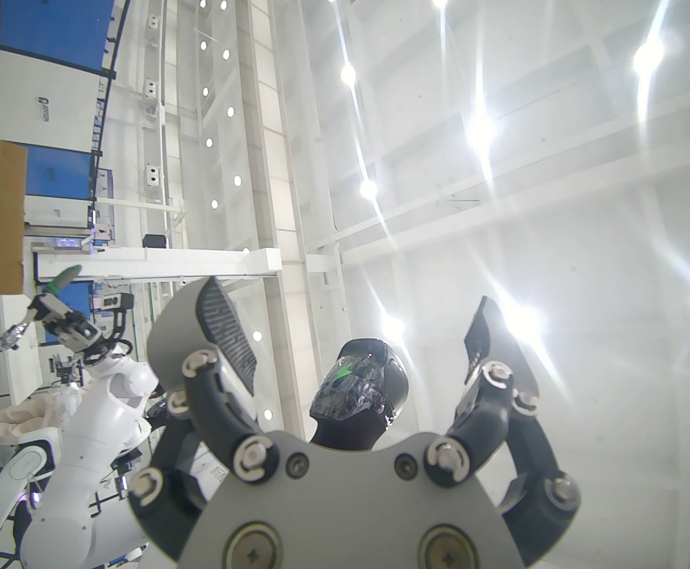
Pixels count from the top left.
What distance is the spot at pixel column 186, row 62 from the camera at?
A. 6.3 m B. 9.8 m C. 15.3 m
A
distance the spot at pixel column 415, row 314 and the spot at pixel column 220, row 70
A. 3.7 m B. 7.2 m
B
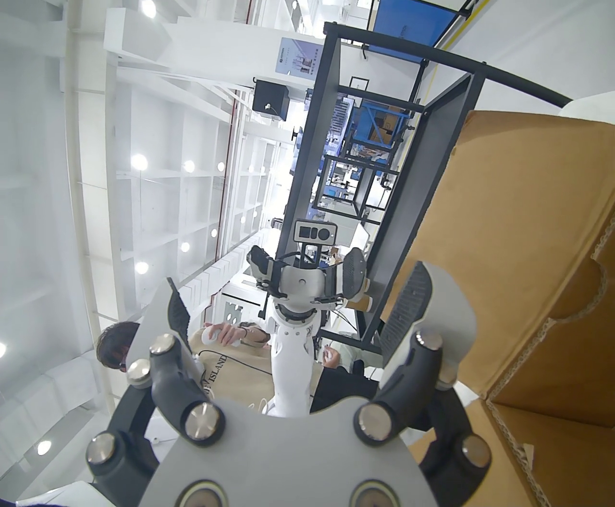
What distance is the spot at pixel column 47, row 403 from the camera at?
A. 1.8 m B. 1.3 m C. 2.7 m
C
distance the spot at pixel column 82, row 134 and the spot at pixel column 154, row 381
A. 2.2 m B. 4.5 m C. 3.2 m D. 1.5 m
B
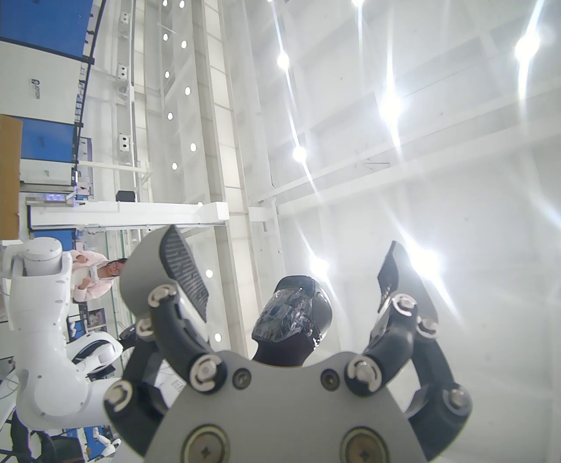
What distance is the spot at pixel column 485, row 312 from the camera at?
A. 3.4 m B. 1.8 m C. 0.9 m D. 0.5 m
A
distance the spot at pixel column 442, row 63 and the spot at pixel column 339, row 63
A. 1.3 m B. 1.8 m
B
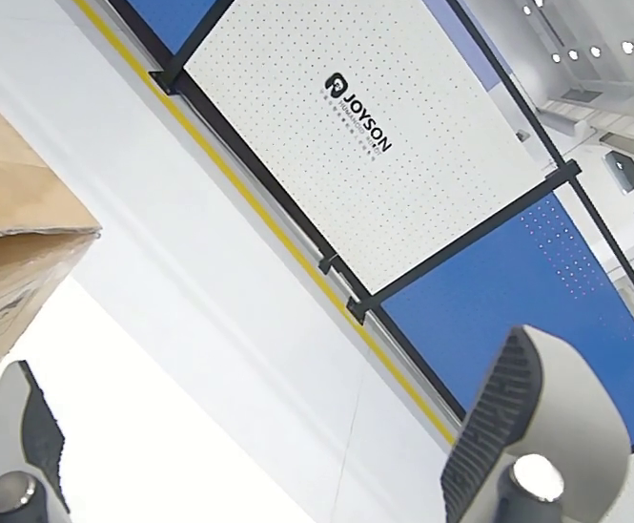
What distance is the spot at pixel column 517, row 177 from the camera at?
A. 1.0 m B. 3.4 m C. 0.5 m D. 1.8 m
D
distance the spot at pixel column 337, row 324 and the spot at pixel column 517, row 177
A. 1.9 m B. 1.0 m C. 3.7 m D. 7.1 m
B
